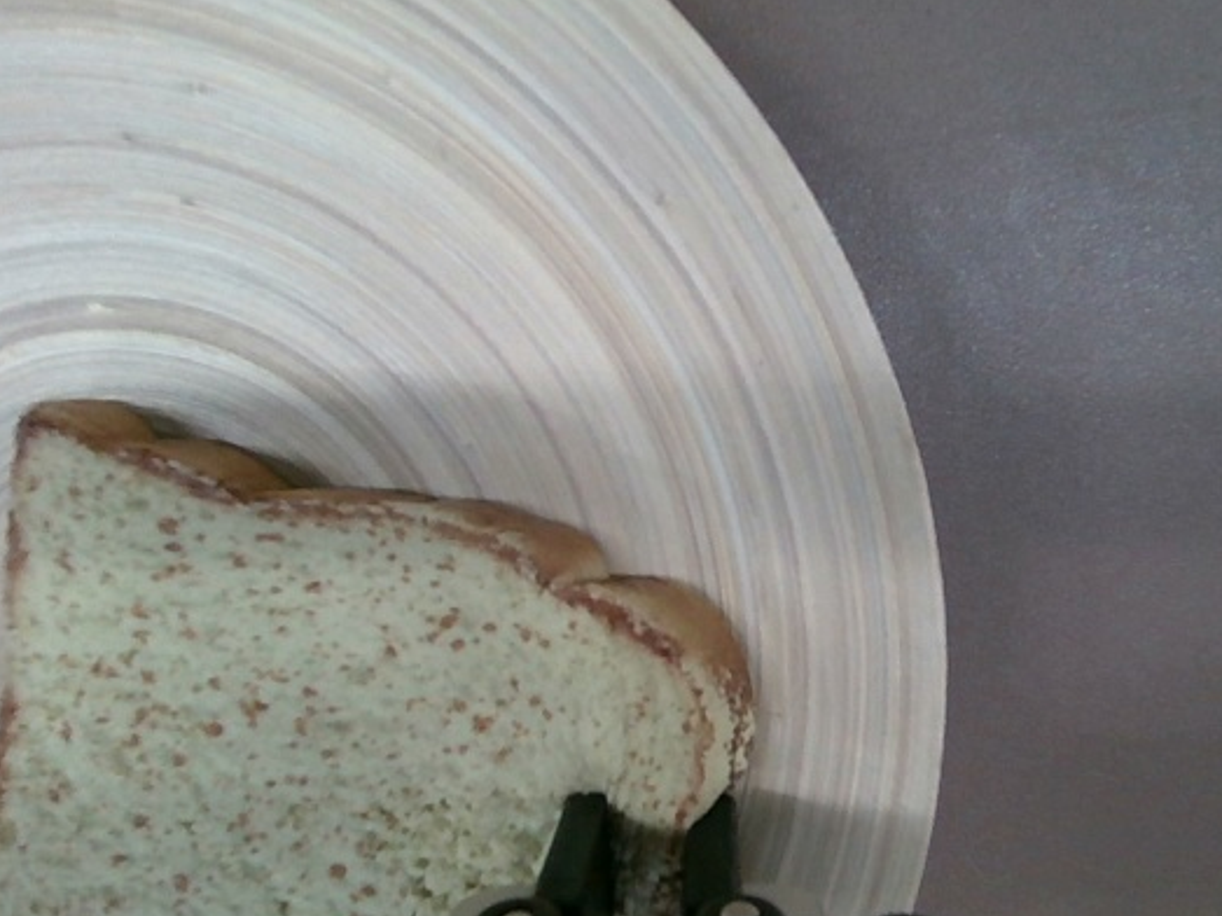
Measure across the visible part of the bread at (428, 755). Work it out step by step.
True size ≈ 12.8 cm
Edge pixels: (3, 705), (723, 791)
Apparent size = √((723 - 3)² + (791 - 705)²) = 725 px
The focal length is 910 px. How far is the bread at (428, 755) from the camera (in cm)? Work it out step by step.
Distance = focal length · true size / apparent size = 910 · 12.8 / 725 = 16.1 cm
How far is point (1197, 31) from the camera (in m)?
0.17
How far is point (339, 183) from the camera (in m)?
0.15
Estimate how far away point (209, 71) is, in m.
0.15
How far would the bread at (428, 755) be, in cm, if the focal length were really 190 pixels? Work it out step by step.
Distance = focal length · true size / apparent size = 190 · 12.8 / 725 = 3.4 cm
